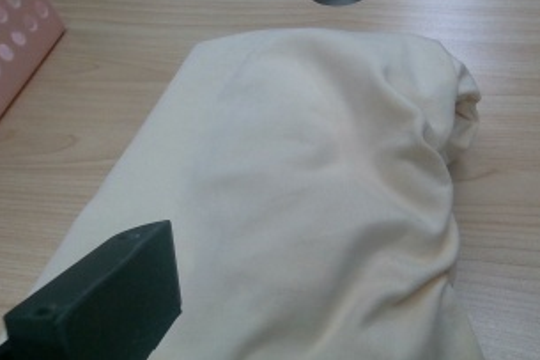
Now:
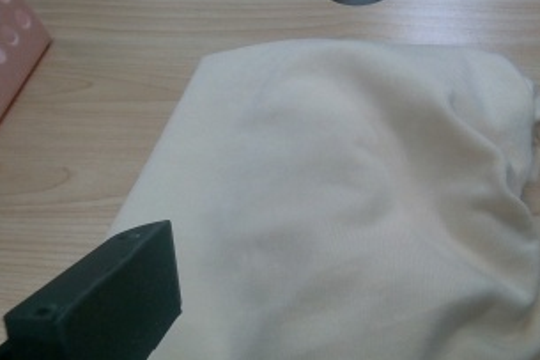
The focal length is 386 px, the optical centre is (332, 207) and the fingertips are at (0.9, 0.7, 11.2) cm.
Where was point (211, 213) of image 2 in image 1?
[190, 166]
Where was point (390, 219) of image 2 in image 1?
[331, 165]
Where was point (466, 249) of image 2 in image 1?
[392, 191]
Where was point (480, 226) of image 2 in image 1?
[403, 171]
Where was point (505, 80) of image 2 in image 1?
[435, 59]
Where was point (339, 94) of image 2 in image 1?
[301, 71]
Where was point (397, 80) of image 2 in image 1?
[346, 58]
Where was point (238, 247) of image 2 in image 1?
[208, 189]
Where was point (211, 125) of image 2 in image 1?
[196, 98]
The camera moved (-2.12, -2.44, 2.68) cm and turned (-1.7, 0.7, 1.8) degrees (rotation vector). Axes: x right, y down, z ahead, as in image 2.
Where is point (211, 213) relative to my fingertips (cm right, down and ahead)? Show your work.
In image 1: (190, 166)
Lens distortion: small
Without the rotation = (190, 166) rotated by (1.7, -0.7, -1.8) degrees = (183, 159)
Shift in y = 159 - 213 = -54 px
Pixels from centre = 159 - 207 = -48 px
Depth = (focal length * move down - pixels from centre * move ahead) / shift = (386 * (-2.44) - (-48) * 2.68) / (-54) = (-941.84 - (-128.64)) / (-54) = -813.2 / (-54) = 15.1 cm
Right of the camera = (x - centre x) * depth / focal length = (211 - 332) * 15.1 / 386 = -4.7 cm
Down from the camera = (y - centre y) * depth / focal length = (213 - 207) * 15.1 / 386 = 0.2 cm
From the fingertips = (right, down, depth) - fingertips = (-4.7, 0.2, 15.1) - (0.9, 0.7, 11.2) = (-5.6, -0.5, 3.9) cm
Between the fingers? no
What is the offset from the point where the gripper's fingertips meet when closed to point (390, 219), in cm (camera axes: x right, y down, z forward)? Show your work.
In image 1: (331, 165)
Lens distortion: small
Without the rotation = (331, 165) rotated by (1.7, -0.7, -1.8) degrees = (325, 153)
Shift in y = 153 - 219 = -66 px
Pixels from centre = 153 - 207 = -54 px
Depth = (focal length * move down - pixels from centre * move ahead) / shift = (386 * (-2.44) - (-54) * 2.68) / (-66) = (-941.84 - (-144.72)) / (-66) = -797.12 / (-66) = 12.1 cm
Right of the camera = (x - centre x) * depth / focal length = (390 - 332) * 12.1 / 386 = 1.8 cm
Down from the camera = (y - centre y) * depth / focal length = (219 - 207) * 12.1 / 386 = 0.4 cm
From the fingertips = (right, down, depth) - fingertips = (1.8, 0.4, 12.1) - (0.9, 0.7, 11.2) = (0.9, -0.3, 0.9) cm
Between the fingers? maybe
